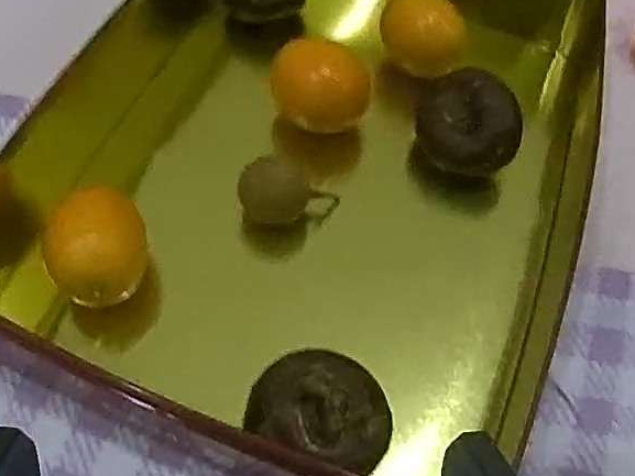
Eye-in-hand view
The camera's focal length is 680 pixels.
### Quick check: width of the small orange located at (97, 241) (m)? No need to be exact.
0.03 m

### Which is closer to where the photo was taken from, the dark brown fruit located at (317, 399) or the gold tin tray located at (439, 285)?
the dark brown fruit

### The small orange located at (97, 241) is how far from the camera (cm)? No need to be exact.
21 cm

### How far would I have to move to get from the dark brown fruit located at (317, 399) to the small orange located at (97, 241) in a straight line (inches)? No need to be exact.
3 in

